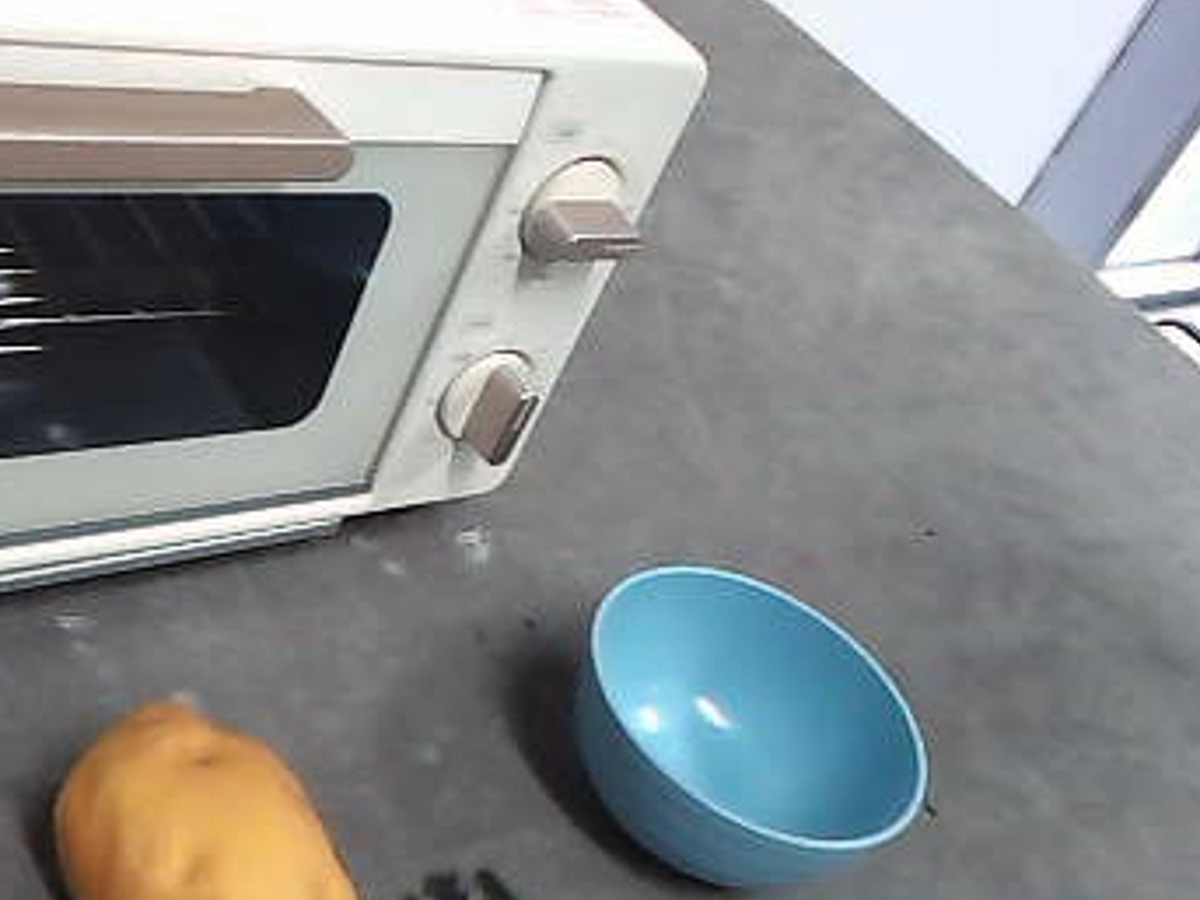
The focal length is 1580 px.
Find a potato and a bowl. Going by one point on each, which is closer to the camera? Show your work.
Potato: at (208, 859), depth ≈ 39.6 cm
Bowl: at (750, 726), depth ≈ 56.0 cm
Depths: 39.6 < 56.0
Closer to the camera: potato
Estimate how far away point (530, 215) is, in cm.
47.6
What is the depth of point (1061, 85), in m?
1.59
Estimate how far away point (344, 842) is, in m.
0.48
